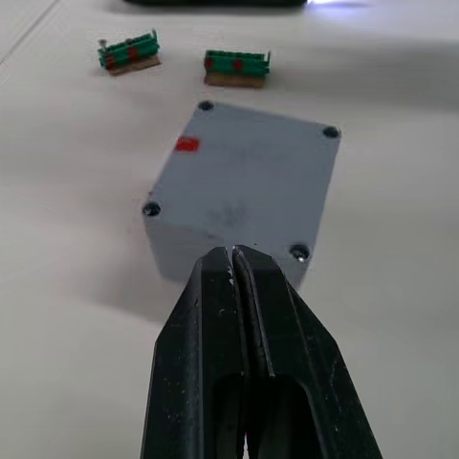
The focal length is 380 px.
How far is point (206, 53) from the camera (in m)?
0.311
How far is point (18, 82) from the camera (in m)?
0.307
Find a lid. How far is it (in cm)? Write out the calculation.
Position in the image: (255, 178)
Endpoints: (170, 158), (324, 196)
Span in pixels = √((324 − 170)² + (196 − 158)²) = 159 px
Physical span ≈ 7.0 cm
Depth = focal length × physical span / span in pixels = 380 × 7.0 / 159 = 16.7 cm
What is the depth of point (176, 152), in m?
0.174
